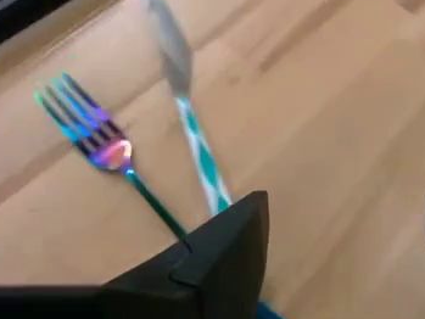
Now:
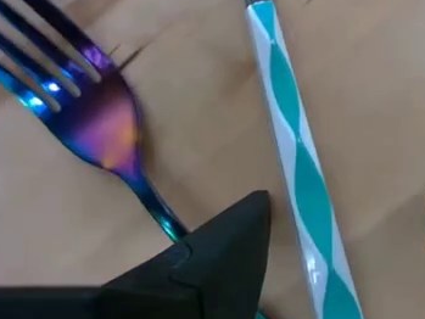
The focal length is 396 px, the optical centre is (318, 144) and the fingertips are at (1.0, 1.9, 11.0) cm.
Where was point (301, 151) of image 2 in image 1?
[203, 151]
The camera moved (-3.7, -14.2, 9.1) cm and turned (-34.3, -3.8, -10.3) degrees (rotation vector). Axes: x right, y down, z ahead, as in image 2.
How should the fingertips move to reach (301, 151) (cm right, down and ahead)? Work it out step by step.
In image 1: (203, 151)
Lens distortion: small
Without the rotation = (203, 151) rotated by (34.3, 3.8, 10.3) degrees = (236, -137)
Disparity in y = -137 - 151 = -288 px
Pixels from centre = -137 - 144 = -281 px
Depth = (focal length × move down - pixels from centre × move ahead) / disparity = (396 × (-14.2) - (-281) × 9.1) / (-288) = (-5623.2 - (-2557.1)) / (-288) = -3066.1 / (-288) = 10.6 cm
Right of the camera = (x - centre x) × depth / focal length = (301 - 318) × 10.6 / 396 = -0.5 cm
Down from the camera = (y - centre y) × depth / focal length = (151 - 144) × 10.6 / 396 = 0.2 cm
Offset = (right, down, depth) - fingertips = (-0.5, 0.2, 10.6) - (1.0, 1.9, 11.0) = (-1.5, -1.7, -0.4) cm
Is that point where the fingertips would close? maybe
